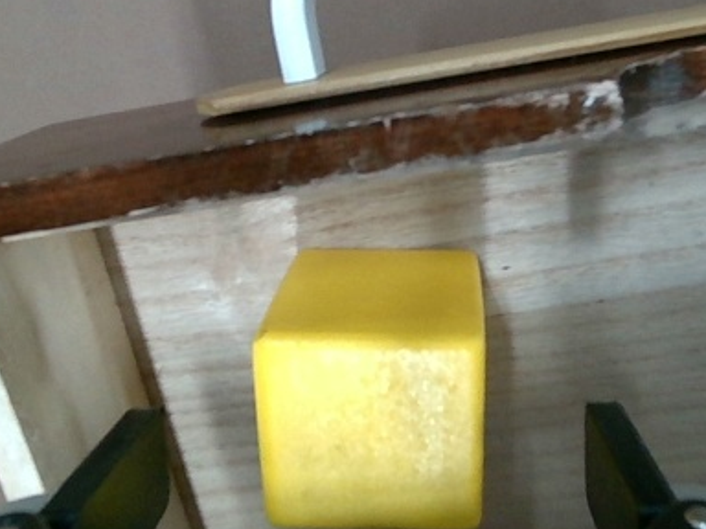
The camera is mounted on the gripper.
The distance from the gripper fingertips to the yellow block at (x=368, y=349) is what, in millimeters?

28mm.

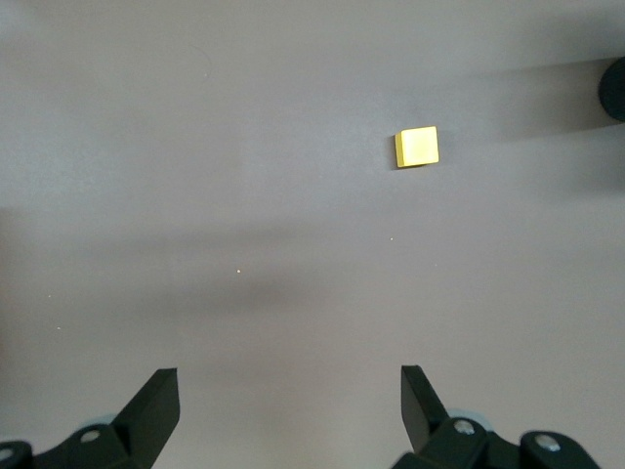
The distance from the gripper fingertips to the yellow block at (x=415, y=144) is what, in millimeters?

435mm.

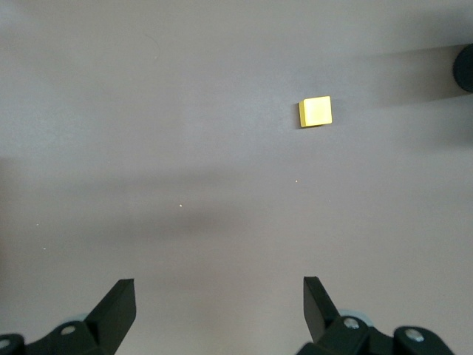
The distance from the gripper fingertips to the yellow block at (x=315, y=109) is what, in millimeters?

436mm.

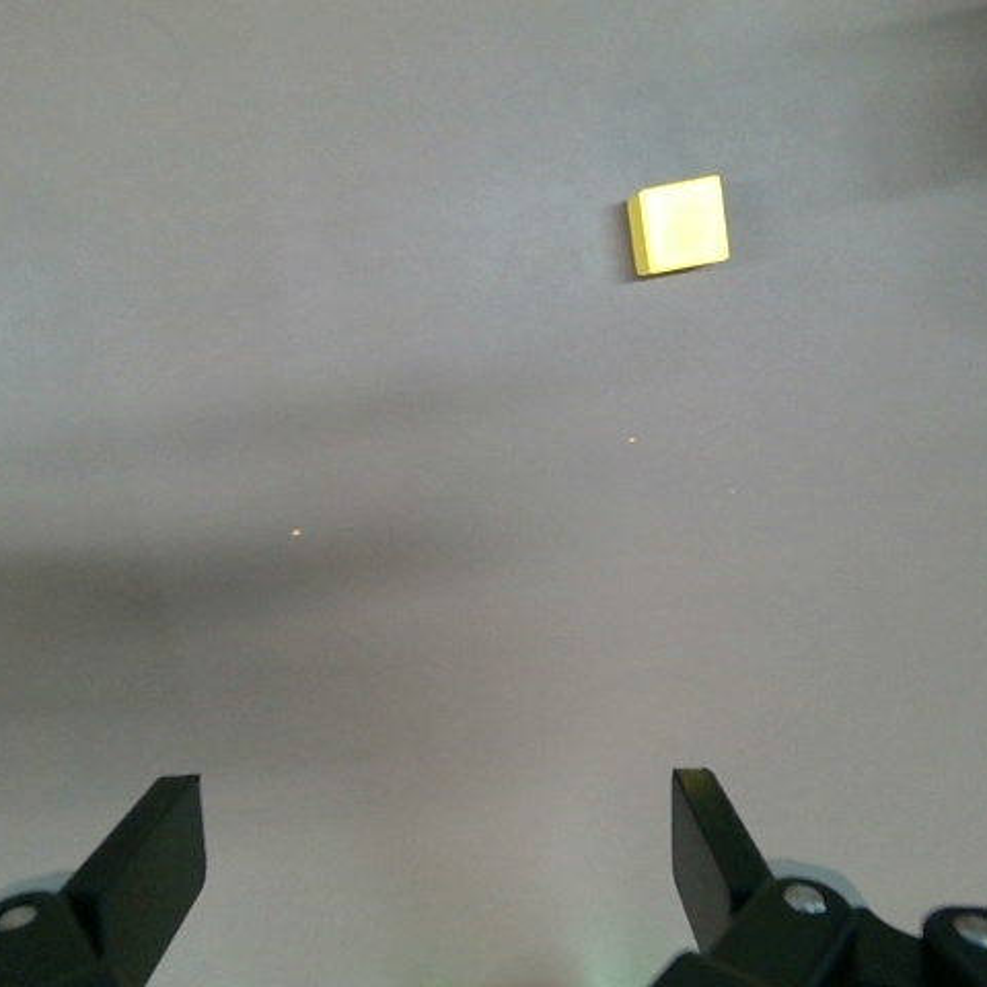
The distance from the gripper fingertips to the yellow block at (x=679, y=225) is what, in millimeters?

404mm.

